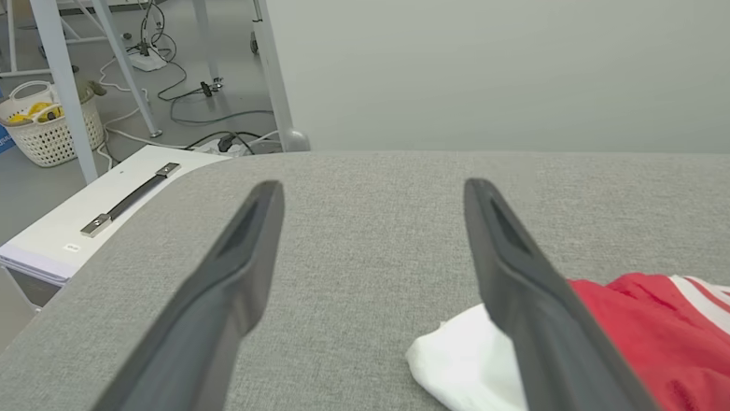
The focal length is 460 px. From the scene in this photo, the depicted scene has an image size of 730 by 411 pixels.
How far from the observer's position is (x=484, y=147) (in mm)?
654

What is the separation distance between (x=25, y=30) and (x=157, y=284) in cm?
245.5

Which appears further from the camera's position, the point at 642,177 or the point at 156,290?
the point at 642,177

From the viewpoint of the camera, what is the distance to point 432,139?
66.9 cm

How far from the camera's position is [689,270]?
26.9 cm

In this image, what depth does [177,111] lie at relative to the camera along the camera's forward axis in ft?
4.71

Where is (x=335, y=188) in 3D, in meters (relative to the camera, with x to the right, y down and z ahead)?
(-0.025, -0.015, 0.385)

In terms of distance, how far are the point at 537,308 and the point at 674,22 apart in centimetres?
57.2

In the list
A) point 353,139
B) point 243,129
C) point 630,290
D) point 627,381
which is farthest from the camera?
point 243,129

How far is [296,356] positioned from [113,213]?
0.60 metres

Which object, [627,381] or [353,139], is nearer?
[627,381]

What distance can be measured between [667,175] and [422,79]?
13.33 inches

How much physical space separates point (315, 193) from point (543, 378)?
32.1 centimetres

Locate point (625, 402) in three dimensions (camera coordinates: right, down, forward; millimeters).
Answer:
(33, 25, 59)

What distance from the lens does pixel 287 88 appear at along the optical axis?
67.8 centimetres

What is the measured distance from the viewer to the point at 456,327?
0.792 ft

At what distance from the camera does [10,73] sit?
1.85 m

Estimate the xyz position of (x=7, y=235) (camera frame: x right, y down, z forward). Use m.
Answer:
(-0.813, 0.070, 1.004)

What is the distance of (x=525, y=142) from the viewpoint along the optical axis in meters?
0.63

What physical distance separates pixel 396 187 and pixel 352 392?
178mm

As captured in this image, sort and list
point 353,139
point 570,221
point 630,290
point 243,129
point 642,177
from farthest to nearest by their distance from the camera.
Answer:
point 243,129 > point 353,139 > point 642,177 > point 570,221 > point 630,290

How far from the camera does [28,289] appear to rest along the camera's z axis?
71.7cm

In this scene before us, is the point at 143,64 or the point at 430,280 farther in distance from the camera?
the point at 143,64
